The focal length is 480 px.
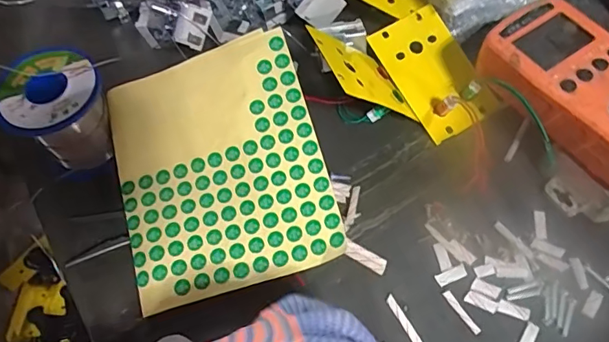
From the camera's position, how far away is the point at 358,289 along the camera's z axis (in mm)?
287

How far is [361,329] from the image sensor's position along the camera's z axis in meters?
0.20

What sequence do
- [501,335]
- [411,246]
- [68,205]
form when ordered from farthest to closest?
[68,205], [411,246], [501,335]

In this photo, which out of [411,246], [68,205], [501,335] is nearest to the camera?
[501,335]

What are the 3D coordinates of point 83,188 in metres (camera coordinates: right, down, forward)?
(-0.154, 0.012, 0.340)

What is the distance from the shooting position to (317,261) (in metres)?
0.28

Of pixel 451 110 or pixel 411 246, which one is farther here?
pixel 451 110

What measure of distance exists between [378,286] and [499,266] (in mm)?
76

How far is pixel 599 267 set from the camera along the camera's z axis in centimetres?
28.6

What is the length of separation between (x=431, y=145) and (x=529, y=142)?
6.7 cm

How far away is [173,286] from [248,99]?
0.12 meters

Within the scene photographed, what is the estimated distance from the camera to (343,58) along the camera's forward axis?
0.31 meters

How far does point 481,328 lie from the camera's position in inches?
10.85

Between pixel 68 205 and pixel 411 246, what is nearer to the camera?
pixel 411 246

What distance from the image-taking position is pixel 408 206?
0.31 m

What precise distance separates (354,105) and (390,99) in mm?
32

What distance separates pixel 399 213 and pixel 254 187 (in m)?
0.10

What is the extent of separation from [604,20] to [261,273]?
0.35 m

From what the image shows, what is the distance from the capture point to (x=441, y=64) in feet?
1.16

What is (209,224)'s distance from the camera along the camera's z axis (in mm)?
300

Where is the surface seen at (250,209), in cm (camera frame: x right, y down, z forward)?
(-3.3, 2.4, 29.9)

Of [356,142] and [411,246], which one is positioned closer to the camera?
[411,246]

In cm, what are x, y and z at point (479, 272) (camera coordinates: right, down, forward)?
(10.8, 6.2, 29.0)
